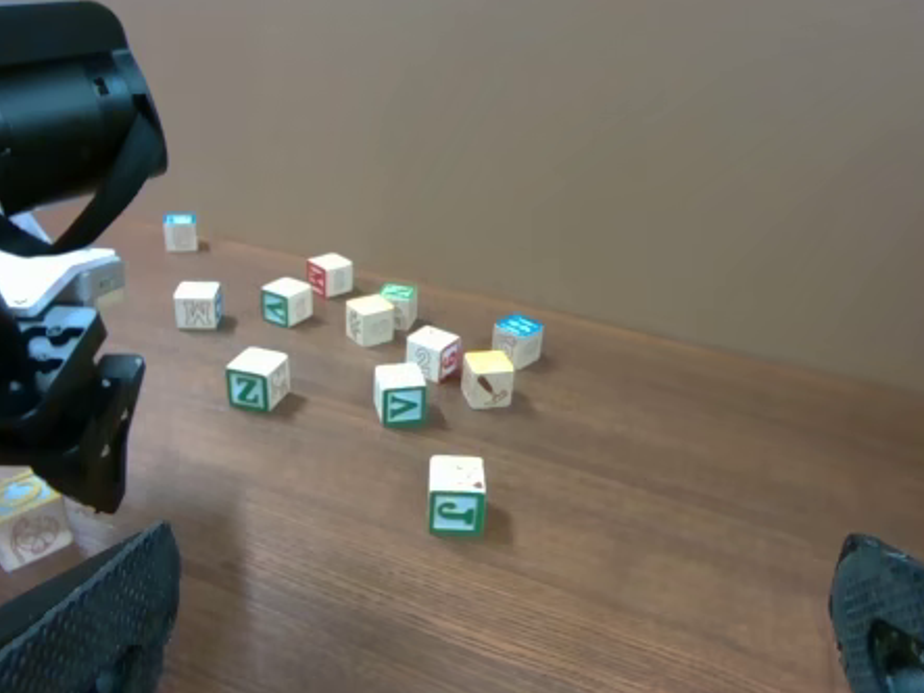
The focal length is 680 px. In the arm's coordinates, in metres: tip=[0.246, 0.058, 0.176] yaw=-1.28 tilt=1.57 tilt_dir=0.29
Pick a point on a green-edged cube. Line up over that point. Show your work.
Green-edged cube: pixel (453, 491)
Spot straight below the gripper: below the picture
Offset right in the picture: about -0.011 m
Offset up in the picture: about 0.210 m
Picture right, in the arm's axes = (cos(yaw), sin(yaw)) = (cos(-1.28), sin(-1.28)) = (0.287, -0.958)
Picture up, in the arm's axes = (-sin(yaw), cos(yaw)) = (0.958, 0.287)
Move = offset right * picture right + offset up * picture up = -0.011 * (0.287, -0.958) + 0.210 * (0.958, 0.287) = (0.198, 0.071) m
Target = tip + move = (0.246, 0.058) + (0.198, 0.071) = (0.444, 0.129) m
Distance to move = sqrt(0.198^2 + 0.071^2) = 0.210 m
Lined up to begin with (within 0.02 m)? 0.210 >= 0.02, so no
